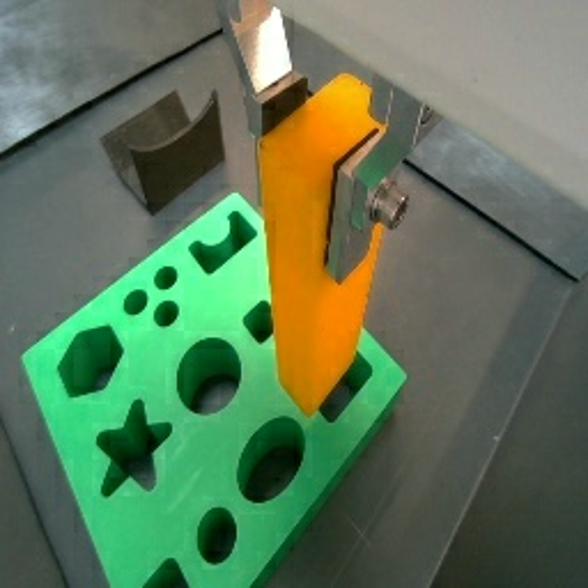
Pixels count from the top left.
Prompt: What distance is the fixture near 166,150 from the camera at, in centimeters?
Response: around 42.1 cm

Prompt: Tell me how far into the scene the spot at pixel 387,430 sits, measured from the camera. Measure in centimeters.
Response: around 31.9 cm

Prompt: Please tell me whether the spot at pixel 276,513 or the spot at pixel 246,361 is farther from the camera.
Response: the spot at pixel 246,361

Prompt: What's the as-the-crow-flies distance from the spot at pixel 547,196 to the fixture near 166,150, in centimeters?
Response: around 44.1 cm

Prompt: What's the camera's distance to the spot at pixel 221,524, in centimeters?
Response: around 26.9 cm

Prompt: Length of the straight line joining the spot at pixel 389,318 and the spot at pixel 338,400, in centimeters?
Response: around 9.2 cm

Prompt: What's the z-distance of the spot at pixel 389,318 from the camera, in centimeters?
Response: around 37.3 cm

